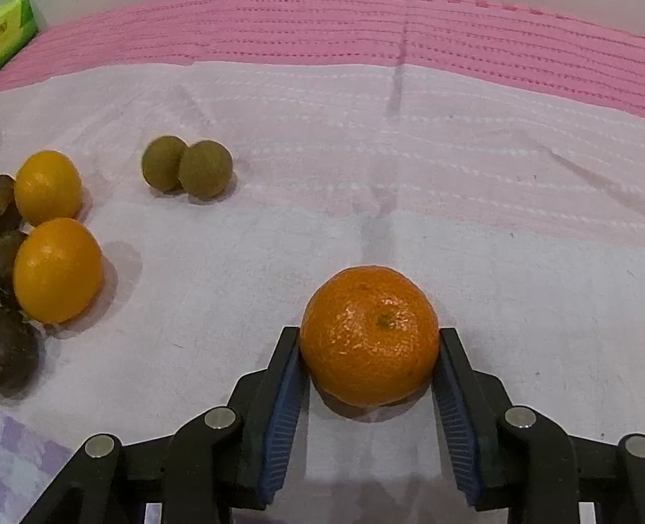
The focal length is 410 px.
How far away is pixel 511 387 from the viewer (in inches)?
4.66

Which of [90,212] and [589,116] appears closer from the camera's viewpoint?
[90,212]

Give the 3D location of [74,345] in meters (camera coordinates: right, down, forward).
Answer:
(-0.097, 0.033, 0.137)

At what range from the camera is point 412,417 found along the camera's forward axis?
117mm

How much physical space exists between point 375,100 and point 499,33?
15.1 cm

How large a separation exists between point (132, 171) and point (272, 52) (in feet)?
0.44

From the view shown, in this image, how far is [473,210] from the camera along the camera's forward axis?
162 millimetres

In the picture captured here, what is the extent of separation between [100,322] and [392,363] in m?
0.11

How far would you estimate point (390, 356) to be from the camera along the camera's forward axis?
0.10m

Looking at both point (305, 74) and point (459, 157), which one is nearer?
point (459, 157)

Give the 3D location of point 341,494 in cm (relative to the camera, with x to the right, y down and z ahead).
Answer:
(0.4, 6.7, 10.5)

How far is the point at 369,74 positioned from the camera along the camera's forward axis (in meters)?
0.23

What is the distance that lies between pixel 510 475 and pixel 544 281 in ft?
0.31

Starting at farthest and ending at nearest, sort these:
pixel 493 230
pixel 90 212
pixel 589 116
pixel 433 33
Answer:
pixel 433 33 → pixel 589 116 → pixel 90 212 → pixel 493 230

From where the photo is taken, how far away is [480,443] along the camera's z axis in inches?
2.84

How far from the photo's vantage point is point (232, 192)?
177mm

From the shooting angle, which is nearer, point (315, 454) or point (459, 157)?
point (315, 454)

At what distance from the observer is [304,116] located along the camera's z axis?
20.7 cm

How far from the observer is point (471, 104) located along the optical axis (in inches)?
8.19

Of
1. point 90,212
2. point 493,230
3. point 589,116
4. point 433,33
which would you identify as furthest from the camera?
point 433,33

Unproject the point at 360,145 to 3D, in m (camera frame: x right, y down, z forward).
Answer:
(0.018, -0.055, 0.190)

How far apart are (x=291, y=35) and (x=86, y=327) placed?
241 millimetres

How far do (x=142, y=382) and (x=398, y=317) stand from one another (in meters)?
0.09
